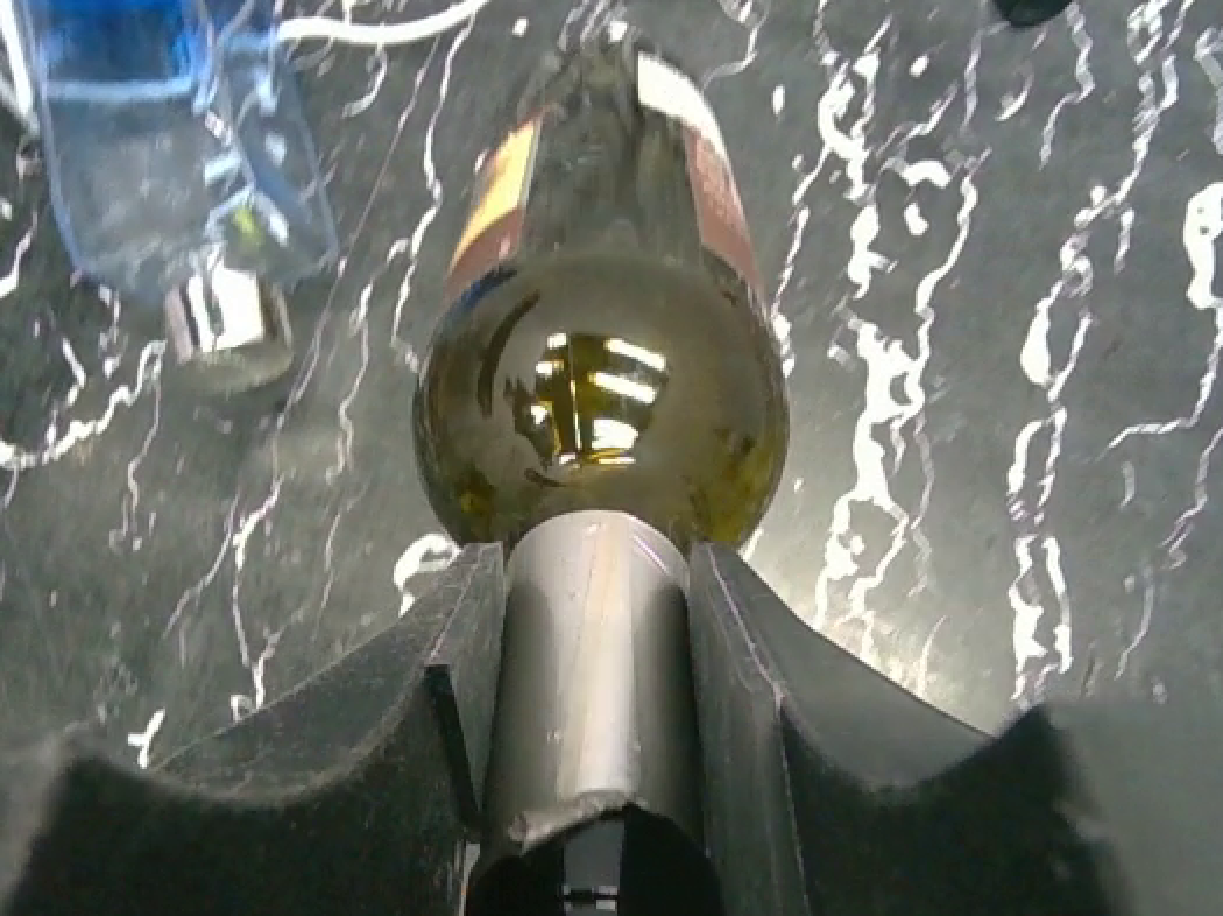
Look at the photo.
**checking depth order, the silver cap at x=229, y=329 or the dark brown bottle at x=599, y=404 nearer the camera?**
The dark brown bottle.

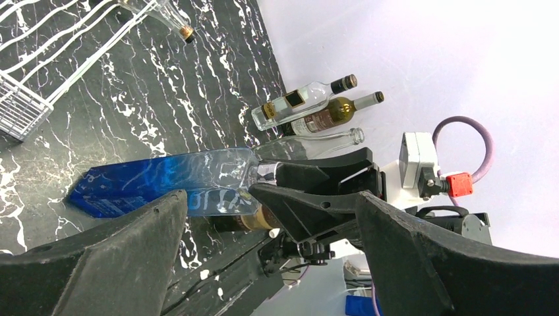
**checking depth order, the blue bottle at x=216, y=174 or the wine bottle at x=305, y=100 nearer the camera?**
The blue bottle.

